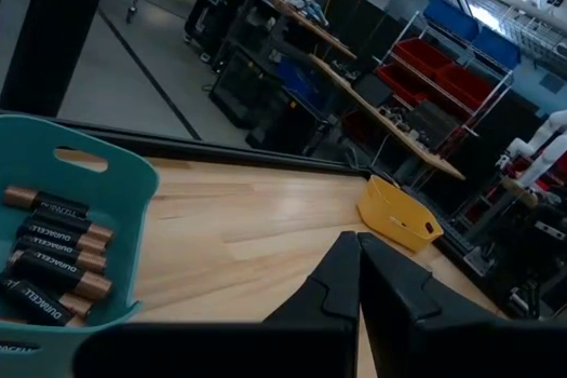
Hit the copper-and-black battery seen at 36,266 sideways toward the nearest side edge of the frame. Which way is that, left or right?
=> left
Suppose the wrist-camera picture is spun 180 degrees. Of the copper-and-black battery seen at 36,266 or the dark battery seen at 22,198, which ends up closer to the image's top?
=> the copper-and-black battery
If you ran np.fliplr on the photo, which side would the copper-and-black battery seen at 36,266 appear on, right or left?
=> right
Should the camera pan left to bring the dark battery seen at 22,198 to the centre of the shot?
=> yes
